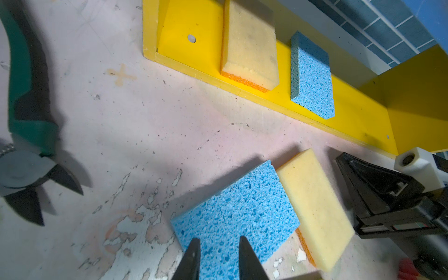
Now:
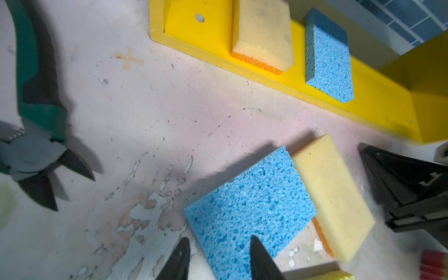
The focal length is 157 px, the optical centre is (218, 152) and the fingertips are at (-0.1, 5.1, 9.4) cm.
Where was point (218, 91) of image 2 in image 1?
[208, 107]
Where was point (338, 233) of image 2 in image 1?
[319, 244]
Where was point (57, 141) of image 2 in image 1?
[47, 157]
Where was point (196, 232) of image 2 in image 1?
[182, 245]
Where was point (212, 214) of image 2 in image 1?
[199, 226]
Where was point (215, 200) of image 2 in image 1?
[202, 213]
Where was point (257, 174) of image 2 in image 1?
[243, 187]
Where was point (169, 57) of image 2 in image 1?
[161, 74]
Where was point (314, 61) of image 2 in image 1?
[298, 80]
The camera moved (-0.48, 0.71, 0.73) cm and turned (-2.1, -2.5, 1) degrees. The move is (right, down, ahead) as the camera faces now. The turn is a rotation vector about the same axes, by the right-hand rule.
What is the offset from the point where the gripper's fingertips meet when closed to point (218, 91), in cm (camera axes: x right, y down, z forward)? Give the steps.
Same point in image 1: (208, 107)
Lens distortion: small, but non-square pixels can throw off triangulation
Estimated depth ≈ 17.1 cm
Right of the camera ≈ 0.0 cm
Down from the camera ≈ -6.2 cm
Offset = (right, down, depth) - fingertips = (0.0, -6.2, 17.1) - (-0.1, 5.1, 9.4) = (0.1, -11.3, 7.7) cm
Between the fingers? no
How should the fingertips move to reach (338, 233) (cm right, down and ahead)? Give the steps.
Same point in image 1: (319, 244)
Lens distortion: small
Without the rotation = (319, 244) rotated by (2.1, 2.5, -1) degrees = (328, 237)
Shift in x = 328 - 338 = -10 px
Pixels from centre = 328 - 218 = 110 px
Depth = (focal length · move right - pixels from centre · move ahead) / shift = (157 · (-0.48) - 110 · 0.73) / (-10) = (-75.36 - 80.3) / (-10) = -155.66 / (-10) = 15.6 cm
Right of the camera ≈ 12.0 cm
Down from the camera ≈ 7.5 cm
Offset = (right, down, depth) - fingertips = (12.0, 7.5, 15.6) - (-0.1, 5.1, 9.4) = (12.1, 2.4, 6.2) cm
Between the fingers? no
